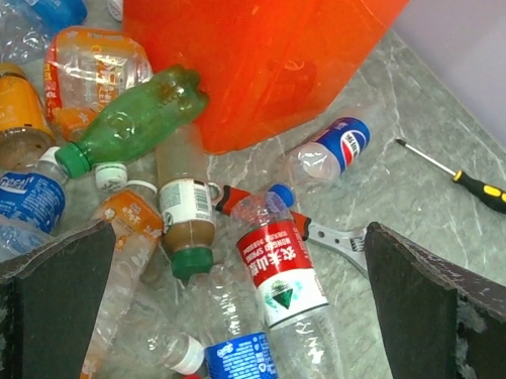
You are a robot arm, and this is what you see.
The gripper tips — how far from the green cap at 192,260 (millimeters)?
269 mm.
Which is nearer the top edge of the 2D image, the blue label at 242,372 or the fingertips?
The fingertips.
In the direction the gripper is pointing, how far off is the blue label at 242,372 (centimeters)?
2.0 cm.
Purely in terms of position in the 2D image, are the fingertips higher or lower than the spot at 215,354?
Higher.
